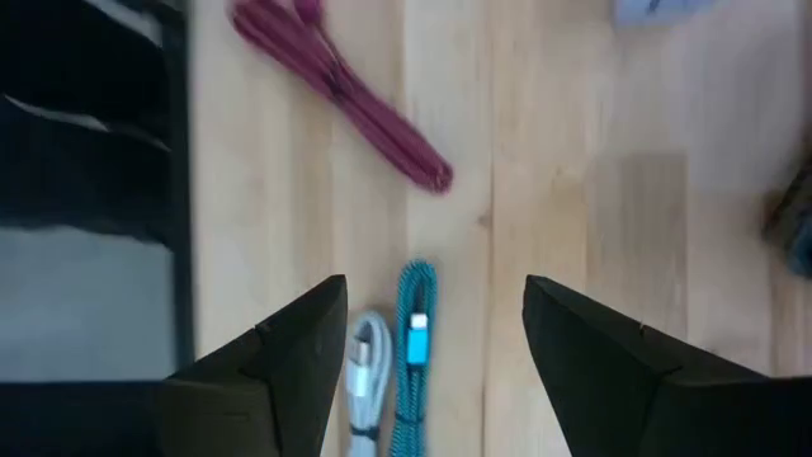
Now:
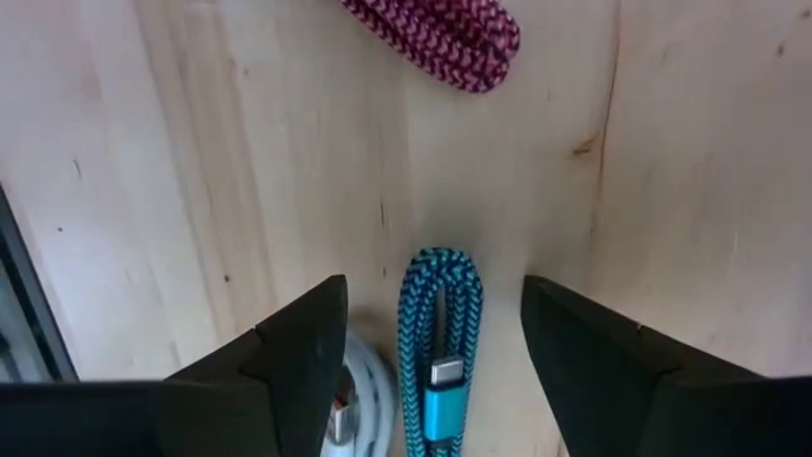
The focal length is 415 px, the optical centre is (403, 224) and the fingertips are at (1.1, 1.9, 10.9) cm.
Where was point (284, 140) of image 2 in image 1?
[350, 214]
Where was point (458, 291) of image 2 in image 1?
[427, 280]
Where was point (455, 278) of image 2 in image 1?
[425, 273]
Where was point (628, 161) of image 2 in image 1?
[503, 227]
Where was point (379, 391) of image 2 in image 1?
[385, 336]
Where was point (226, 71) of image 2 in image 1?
[328, 181]
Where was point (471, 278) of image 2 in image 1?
[432, 274]
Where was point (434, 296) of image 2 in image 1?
[417, 286]
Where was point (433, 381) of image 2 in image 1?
[412, 326]
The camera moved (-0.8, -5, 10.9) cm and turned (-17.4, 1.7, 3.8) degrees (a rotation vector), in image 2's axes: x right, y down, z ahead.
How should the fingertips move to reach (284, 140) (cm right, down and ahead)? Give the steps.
Match in image 1: (350, 214)
Lens distortion: small
With the camera's turn undone = (350, 214) rotated by (17.4, -1.7, -3.8) degrees = (329, 87)
Disparity in y = 87 - 140 = -53 px
Pixels from centre = 87 - 224 = -137 px
Depth = (focal length · move down - pixels from centre · move ahead) / disparity = (415 · (-5) - (-137) · 10.9) / (-53) = (-2075 - (-1493.3)) / (-53) = -581.7 / (-53) = 11.0 cm
Right of the camera = (x - centre x) · depth / focal length = (284 - 403) · 11.0 / 415 = -3.2 cm
Down from the camera = (y - centre y) · depth / focal length = (140 - 224) · 11.0 / 415 = -2.2 cm
From the fingertips = (right, down, depth) - fingertips = (-3.2, -2.2, 11.0) - (1.1, 1.9, 10.9) = (-4.3, -4.1, 0.1) cm
Between the fingers? no
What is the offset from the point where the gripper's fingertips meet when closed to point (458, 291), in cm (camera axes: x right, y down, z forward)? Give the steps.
Match in image 1: (427, 280)
Lens distortion: small
With the camera's turn undone = (427, 280) rotated by (17.4, -1.7, -3.8) degrees = (414, 152)
Disparity in y = 152 - 291 = -139 px
Pixels from centre = 152 - 224 = -72 px
Depth = (focal length · move down - pixels from centre · move ahead) / disparity = (415 · (-5) - (-72) · 10.9) / (-139) = (-2075 - (-784.8)) / (-139) = -1290.2 / (-139) = 9.3 cm
Right of the camera = (x - centre x) · depth / focal length = (458 - 403) · 9.3 / 415 = 1.2 cm
Down from the camera = (y - centre y) · depth / focal length = (291 - 224) · 9.3 / 415 = 1.5 cm
From the fingertips = (right, down, depth) - fingertips = (1.2, 1.5, 9.3) - (1.1, 1.9, 10.9) = (0.1, -0.4, -1.6) cm
Between the fingers? yes
